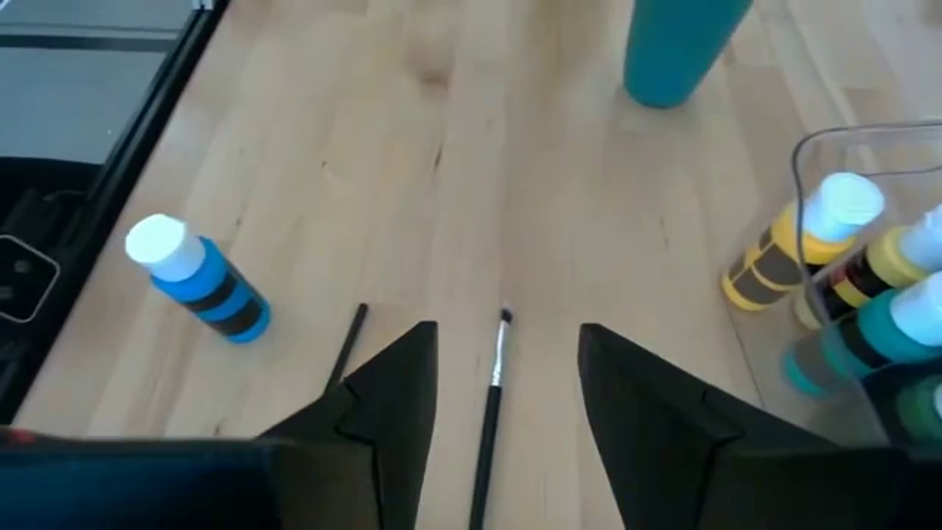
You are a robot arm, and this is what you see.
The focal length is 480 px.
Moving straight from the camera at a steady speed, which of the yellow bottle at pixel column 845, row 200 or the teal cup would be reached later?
The teal cup.
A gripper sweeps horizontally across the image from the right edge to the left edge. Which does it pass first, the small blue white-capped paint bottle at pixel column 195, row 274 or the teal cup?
The teal cup.
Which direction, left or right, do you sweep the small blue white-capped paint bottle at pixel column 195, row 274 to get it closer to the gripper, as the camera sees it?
Right.
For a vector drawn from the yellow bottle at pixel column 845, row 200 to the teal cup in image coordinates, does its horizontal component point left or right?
Left.
